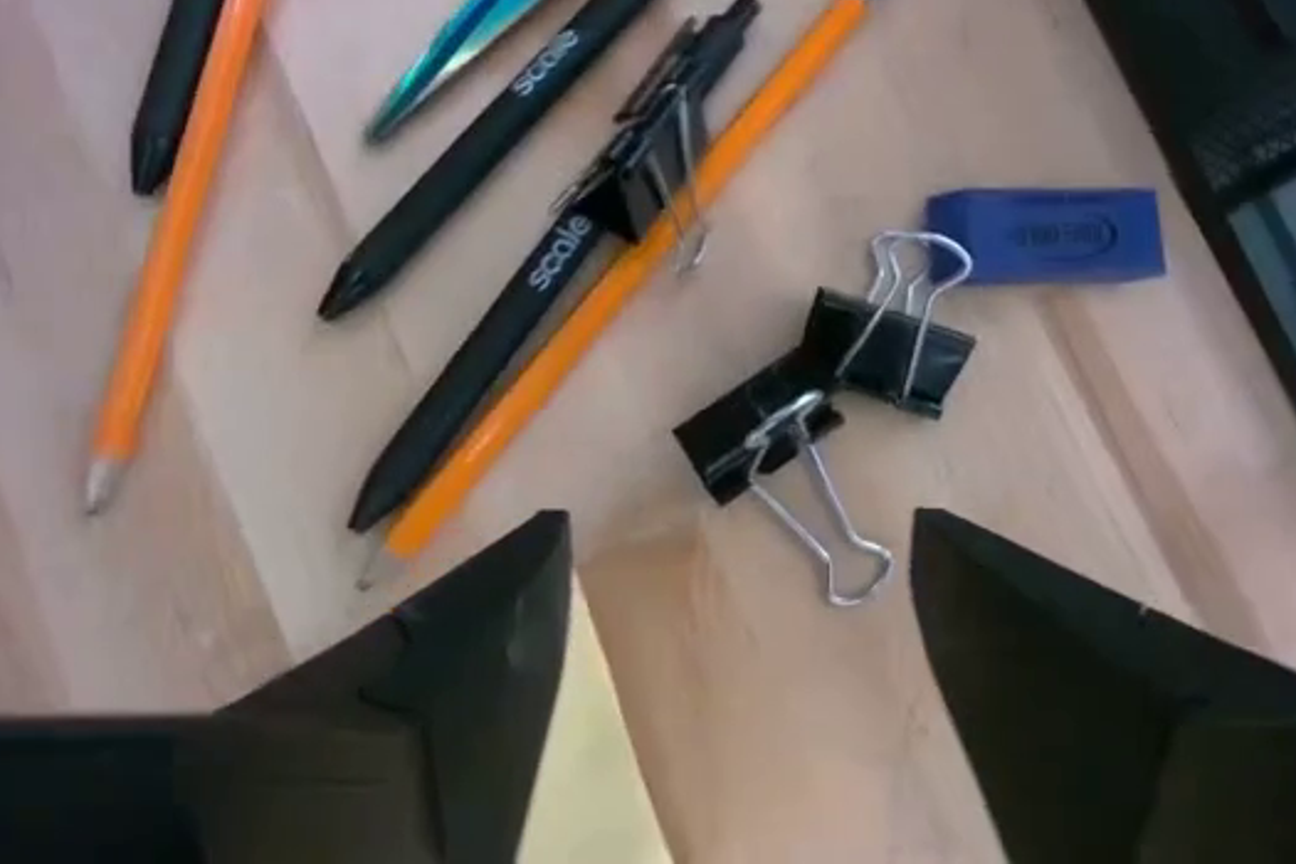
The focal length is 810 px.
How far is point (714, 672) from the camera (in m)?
0.167
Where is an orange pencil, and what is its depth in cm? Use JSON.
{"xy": [151, 309], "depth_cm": 17.1}
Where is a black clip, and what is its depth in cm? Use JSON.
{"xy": [640, 171], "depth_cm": 14.8}
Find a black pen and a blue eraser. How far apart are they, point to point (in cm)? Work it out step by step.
Black pen: at (376, 260), depth ≈ 17.1 cm
Blue eraser: at (1045, 235), depth ≈ 17.5 cm
Offset across the image ≈ 14.4 cm
Depth offset = 17.5 − 17.1 = 0.4 cm
Total distance = √(offset across the image² + depth offset²) = √(14.4² + 0.4²) = 14.4 cm
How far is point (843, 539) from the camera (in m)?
0.171
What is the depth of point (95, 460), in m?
0.168
